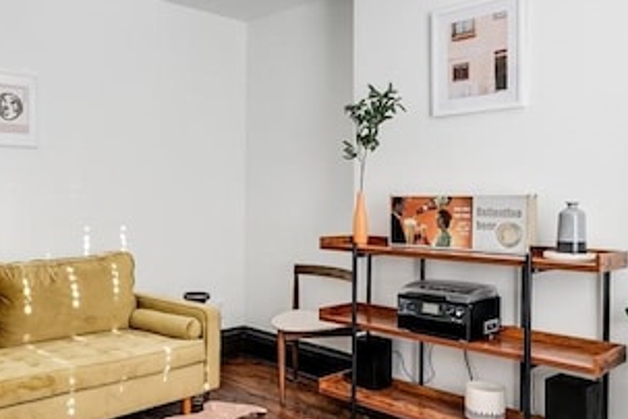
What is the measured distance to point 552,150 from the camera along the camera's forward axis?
279 centimetres

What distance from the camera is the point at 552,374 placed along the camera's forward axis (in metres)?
2.79

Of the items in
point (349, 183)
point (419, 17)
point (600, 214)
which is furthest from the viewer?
point (349, 183)

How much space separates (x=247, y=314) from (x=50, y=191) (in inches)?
68.7

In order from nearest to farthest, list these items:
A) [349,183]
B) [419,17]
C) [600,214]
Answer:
[600,214], [419,17], [349,183]

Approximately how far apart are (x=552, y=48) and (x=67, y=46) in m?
2.48

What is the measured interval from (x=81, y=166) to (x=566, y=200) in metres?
2.50

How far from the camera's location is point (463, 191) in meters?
3.05

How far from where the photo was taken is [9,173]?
3.09 meters

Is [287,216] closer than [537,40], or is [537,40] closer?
[537,40]

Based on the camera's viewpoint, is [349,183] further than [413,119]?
Yes

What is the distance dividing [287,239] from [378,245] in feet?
4.10

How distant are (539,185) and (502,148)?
24 centimetres

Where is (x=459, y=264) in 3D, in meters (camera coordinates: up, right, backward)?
(-0.27, 0.68, -3.12)

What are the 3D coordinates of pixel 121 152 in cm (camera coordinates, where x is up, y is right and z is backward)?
(35, -120, -363)

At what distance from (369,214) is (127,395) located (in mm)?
1588

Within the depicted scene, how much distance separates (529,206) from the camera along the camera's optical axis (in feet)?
8.82

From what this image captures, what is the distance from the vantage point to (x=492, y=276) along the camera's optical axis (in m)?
2.98

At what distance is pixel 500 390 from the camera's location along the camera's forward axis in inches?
105

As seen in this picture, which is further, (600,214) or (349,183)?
(349,183)

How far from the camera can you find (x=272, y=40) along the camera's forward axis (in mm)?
4280

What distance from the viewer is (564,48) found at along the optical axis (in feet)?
9.01

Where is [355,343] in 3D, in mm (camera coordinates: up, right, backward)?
(-629, 176, -2945)
